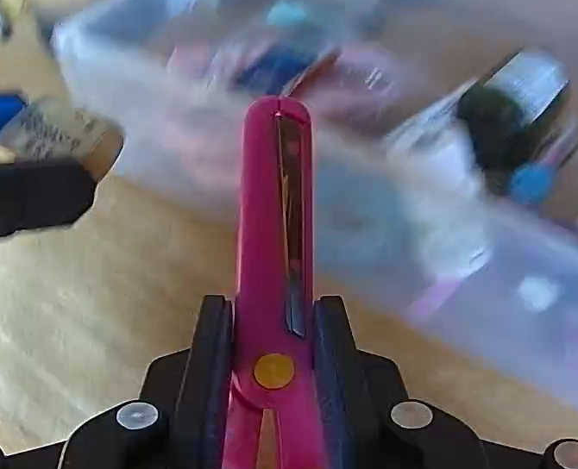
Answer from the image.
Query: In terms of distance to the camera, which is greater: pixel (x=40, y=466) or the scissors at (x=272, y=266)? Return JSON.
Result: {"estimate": "scissors at (x=272, y=266)"}
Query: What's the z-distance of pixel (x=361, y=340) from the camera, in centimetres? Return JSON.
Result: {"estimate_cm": 19.3}
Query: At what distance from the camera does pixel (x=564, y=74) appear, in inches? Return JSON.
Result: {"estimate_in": 9.5}
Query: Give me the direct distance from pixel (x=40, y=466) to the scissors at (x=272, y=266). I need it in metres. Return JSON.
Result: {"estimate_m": 0.067}
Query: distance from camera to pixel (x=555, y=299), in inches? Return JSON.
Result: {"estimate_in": 5.4}
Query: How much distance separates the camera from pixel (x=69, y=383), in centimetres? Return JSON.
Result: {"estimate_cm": 18.0}
